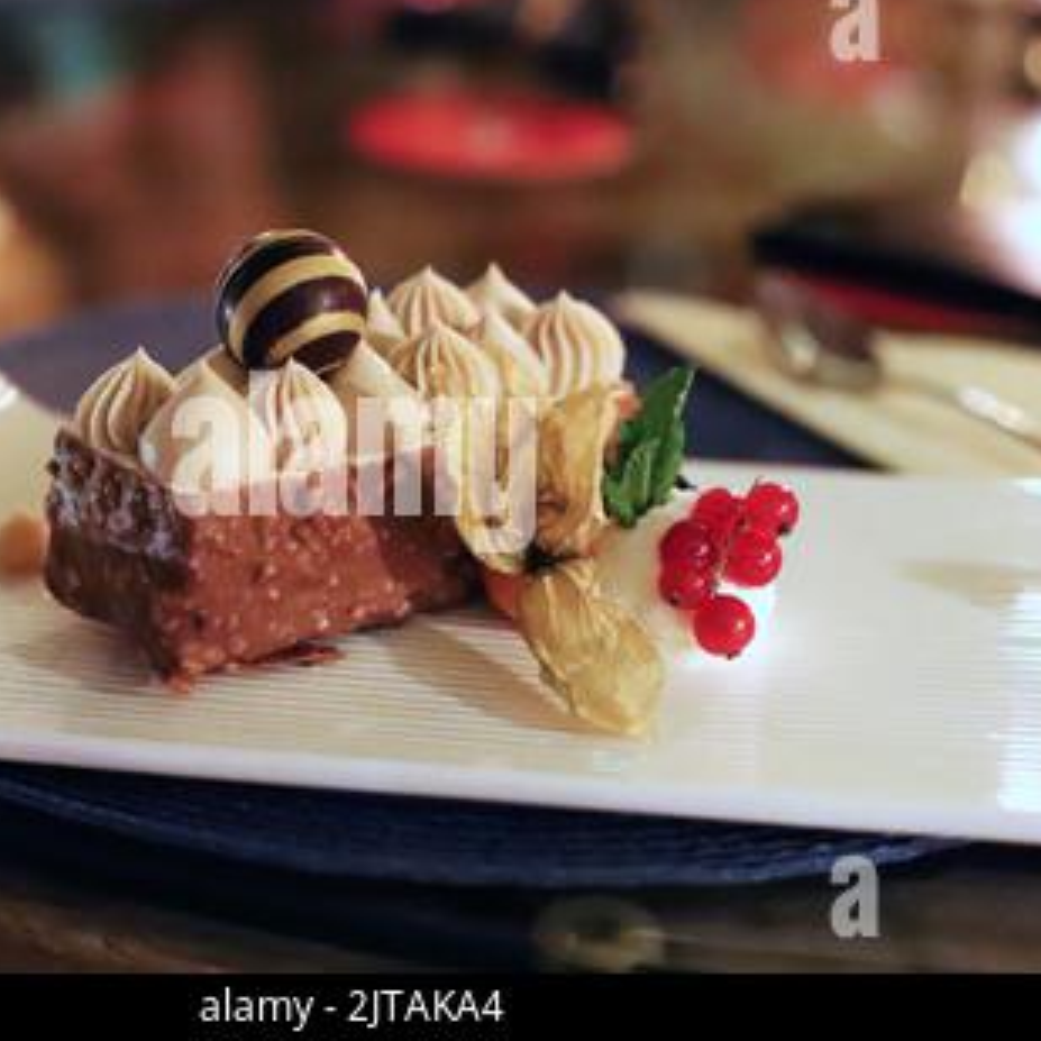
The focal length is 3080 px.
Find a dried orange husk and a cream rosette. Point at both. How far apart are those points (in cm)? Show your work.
Dried orange husk: at (591, 648), depth ≈ 52.3 cm
Cream rosette: at (122, 405), depth ≈ 54.7 cm
Offset across the image ≈ 9.1 cm
Depth offset = 54.7 − 52.3 = 2.4 cm
Distance = √(offset across the image² + depth offset²) = √(9.1² + 2.4²) = 9.4 cm
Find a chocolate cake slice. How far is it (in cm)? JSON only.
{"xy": [234, 567], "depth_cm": 53.0}
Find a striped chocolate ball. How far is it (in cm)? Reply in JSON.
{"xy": [291, 301], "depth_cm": 53.9}
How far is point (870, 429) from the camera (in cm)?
65.7
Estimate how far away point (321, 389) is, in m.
0.539
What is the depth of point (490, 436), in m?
0.550
